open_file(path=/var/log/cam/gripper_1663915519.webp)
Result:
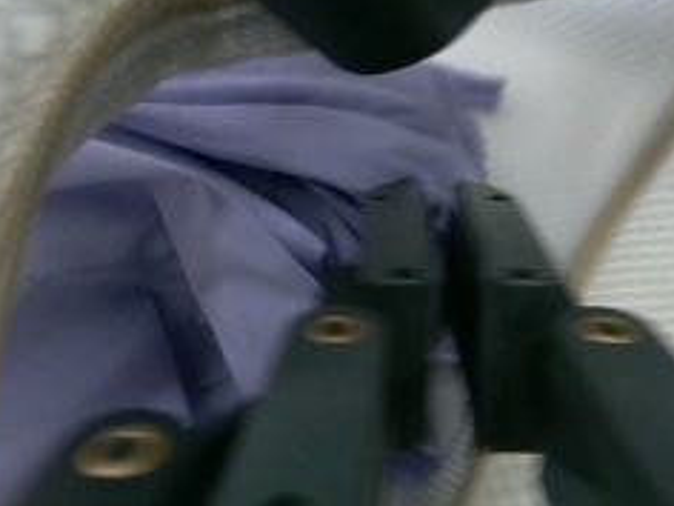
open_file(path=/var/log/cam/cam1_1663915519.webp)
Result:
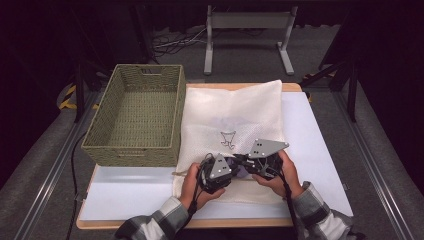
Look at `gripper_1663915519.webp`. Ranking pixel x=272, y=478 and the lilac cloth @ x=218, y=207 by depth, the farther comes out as the lilac cloth @ x=218, y=207.
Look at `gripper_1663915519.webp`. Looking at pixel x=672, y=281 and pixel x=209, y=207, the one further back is pixel x=672, y=281.
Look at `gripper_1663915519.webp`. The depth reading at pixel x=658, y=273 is 0.166 m.
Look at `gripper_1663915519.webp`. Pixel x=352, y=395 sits 0.060 m from the camera.
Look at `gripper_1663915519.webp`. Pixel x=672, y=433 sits 0.053 m from the camera.
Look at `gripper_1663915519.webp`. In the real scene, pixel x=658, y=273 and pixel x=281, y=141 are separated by 0.110 m, point to point.
